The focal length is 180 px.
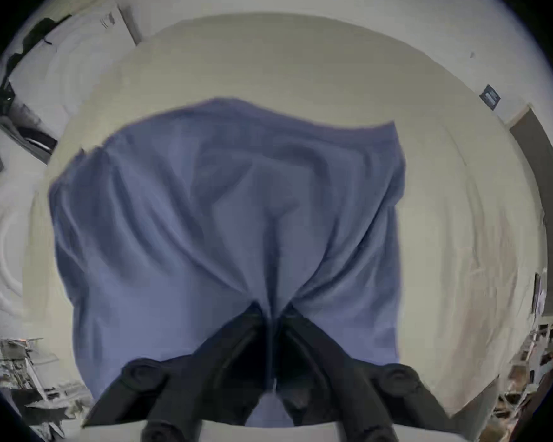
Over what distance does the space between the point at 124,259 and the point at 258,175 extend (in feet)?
0.574

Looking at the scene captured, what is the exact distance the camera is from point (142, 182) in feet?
0.504

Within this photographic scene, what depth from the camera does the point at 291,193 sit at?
0.159 m

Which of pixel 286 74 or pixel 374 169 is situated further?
pixel 286 74

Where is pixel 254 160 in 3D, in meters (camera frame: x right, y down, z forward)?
(-0.020, -0.056, 0.161)

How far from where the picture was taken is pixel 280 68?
0.197 meters

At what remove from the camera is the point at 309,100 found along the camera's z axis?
177 mm

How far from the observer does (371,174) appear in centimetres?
16.0

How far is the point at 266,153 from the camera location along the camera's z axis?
16.2 cm

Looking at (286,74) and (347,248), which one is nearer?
(347,248)

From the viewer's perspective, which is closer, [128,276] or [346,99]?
[128,276]

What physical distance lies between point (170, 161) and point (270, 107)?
0.119 m

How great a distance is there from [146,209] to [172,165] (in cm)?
5.2

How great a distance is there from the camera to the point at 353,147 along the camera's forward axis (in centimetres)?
16.0

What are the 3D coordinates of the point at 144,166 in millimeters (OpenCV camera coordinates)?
(-142, -61, 155)

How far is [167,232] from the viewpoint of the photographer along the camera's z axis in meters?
0.153

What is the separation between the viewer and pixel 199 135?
161 mm

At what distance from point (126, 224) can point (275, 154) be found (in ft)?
0.581

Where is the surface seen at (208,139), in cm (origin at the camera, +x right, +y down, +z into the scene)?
(-6.8, -8.2, 16.1)

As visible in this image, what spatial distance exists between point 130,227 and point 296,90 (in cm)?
24.7

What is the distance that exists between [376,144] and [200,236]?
19.9cm
